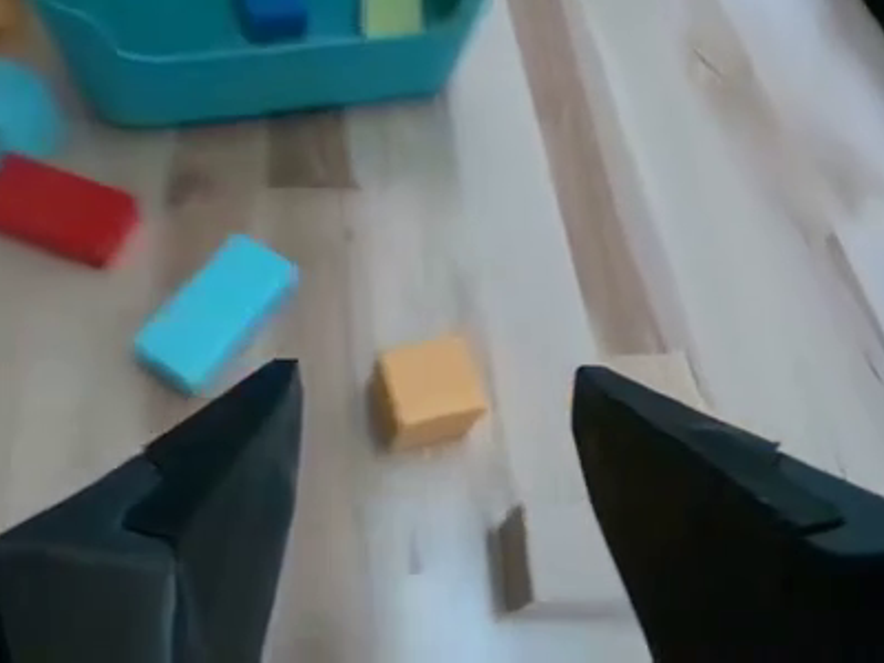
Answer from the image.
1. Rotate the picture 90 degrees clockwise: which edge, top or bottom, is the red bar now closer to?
top
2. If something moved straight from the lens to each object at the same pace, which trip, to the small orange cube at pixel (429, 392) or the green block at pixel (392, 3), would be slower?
the green block
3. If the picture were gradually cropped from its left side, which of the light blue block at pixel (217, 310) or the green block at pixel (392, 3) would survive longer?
the green block
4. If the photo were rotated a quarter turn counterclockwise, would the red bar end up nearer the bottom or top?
bottom
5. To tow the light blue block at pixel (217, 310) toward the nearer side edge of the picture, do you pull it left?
yes
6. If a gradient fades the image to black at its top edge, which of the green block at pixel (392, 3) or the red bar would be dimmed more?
the green block
